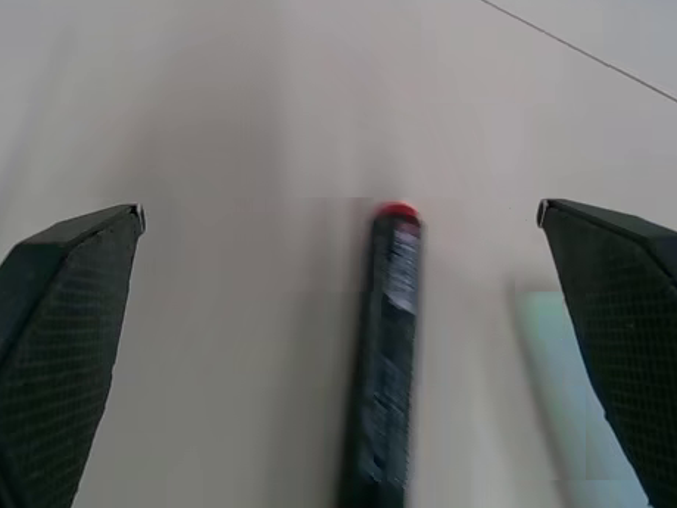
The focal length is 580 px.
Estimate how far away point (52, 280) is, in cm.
6.8
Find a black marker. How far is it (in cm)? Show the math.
Position in the image: (374, 464)
Endpoints: (354, 363), (412, 368)
Span in pixels = sqrt((412 - 354)^2 + (368 - 363)^2) = 58 px
Physical span ≈ 1.4 cm
Depth = focal length * physical span / span in pixels = 580 * 1.4 / 58 = 14.0 cm
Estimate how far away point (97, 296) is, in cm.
8.1
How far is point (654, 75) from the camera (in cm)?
26.2
